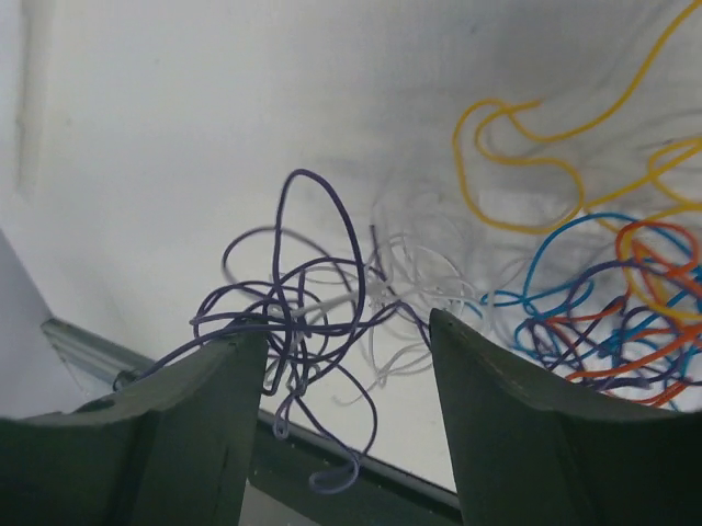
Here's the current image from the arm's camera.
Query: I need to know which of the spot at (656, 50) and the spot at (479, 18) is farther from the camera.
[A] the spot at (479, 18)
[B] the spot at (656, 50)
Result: [A] the spot at (479, 18)
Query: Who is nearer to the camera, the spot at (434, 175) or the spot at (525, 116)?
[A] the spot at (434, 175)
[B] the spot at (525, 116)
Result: [B] the spot at (525, 116)
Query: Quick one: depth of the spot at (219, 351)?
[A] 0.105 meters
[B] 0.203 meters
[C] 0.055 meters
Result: [A] 0.105 meters
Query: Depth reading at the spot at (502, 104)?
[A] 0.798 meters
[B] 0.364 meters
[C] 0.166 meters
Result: [C] 0.166 meters
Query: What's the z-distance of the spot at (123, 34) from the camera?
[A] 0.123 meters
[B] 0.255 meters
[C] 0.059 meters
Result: [B] 0.255 meters
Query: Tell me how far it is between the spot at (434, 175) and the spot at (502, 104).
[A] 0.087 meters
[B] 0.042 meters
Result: [B] 0.042 meters
